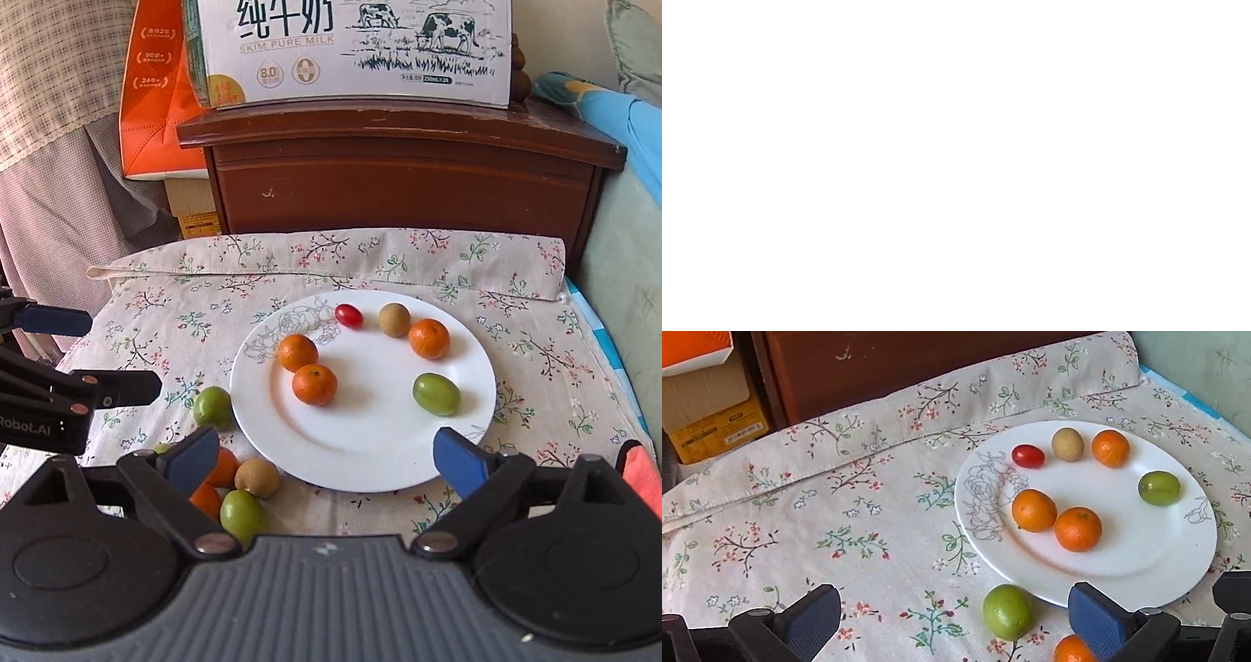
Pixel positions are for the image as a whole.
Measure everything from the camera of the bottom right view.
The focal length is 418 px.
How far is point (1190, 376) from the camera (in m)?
0.448
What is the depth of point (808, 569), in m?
0.270
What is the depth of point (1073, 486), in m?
0.321
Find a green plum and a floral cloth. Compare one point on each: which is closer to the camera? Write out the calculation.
Green plum: pixel (1007, 612), depth ≈ 22.1 cm
Floral cloth: pixel (821, 506), depth ≈ 31.8 cm
Compare the depths: 22.1 < 31.8
Answer: green plum
